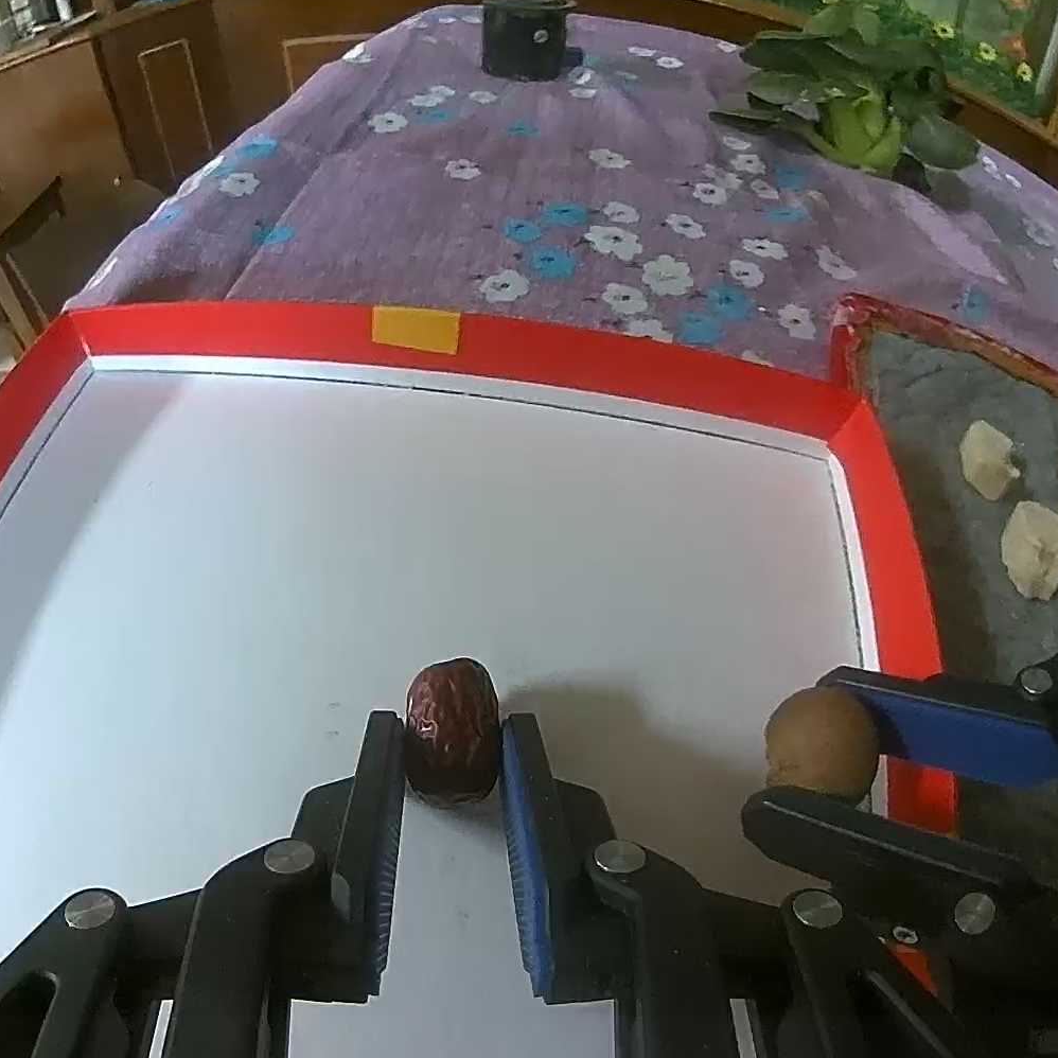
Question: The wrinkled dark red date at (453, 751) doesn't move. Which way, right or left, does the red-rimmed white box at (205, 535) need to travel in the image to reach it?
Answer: right

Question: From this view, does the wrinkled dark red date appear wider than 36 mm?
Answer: no

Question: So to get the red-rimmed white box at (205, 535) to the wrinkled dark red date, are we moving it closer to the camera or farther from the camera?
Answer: closer

